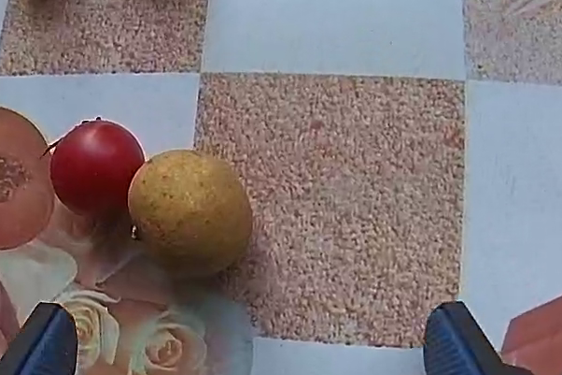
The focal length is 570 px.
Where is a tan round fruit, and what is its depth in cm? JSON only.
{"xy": [189, 214], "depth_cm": 11.5}
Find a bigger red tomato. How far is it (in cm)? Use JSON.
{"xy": [96, 166], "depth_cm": 12.7}
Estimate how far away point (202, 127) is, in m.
0.143
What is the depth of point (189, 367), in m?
0.134
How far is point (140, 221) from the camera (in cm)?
12.0
